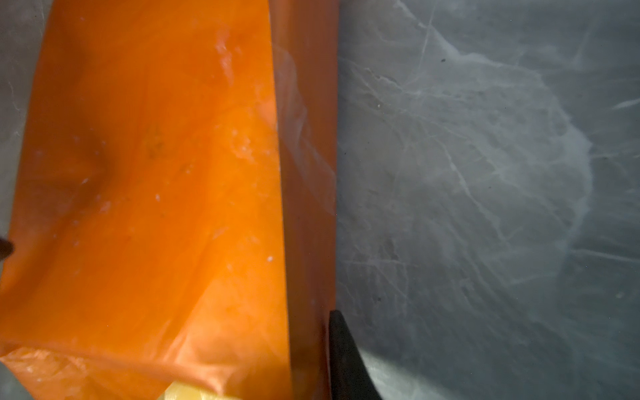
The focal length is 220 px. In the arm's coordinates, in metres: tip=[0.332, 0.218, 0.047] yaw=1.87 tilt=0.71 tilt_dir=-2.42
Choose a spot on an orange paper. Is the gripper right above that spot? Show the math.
Orange paper: pixel (167, 274)
Going straight down, the gripper lands at: (310, 321)
Error right in the picture ~ -0.026 m
Error up in the picture ~ 0.023 m
Picture right, in the arm's axes = (cos(yaw), sin(yaw)) = (cos(1.87), sin(1.87)) = (-0.295, 0.956)
Picture up, in the arm's axes = (-sin(yaw), cos(yaw)) = (-0.956, -0.295)
Move = error right * picture right + error up * picture up = -0.026 * (-0.295, 0.956) + 0.023 * (-0.956, -0.295) = (-0.014, -0.032) m
Target = tip + move = (0.332, 0.218) + (-0.014, -0.032) = (0.318, 0.186) m
Distance to move = sqrt((-0.014)**2 + (-0.032)**2) = 0.035 m
Lined up (within 0.02 m)? 0.035 >= 0.02, so no
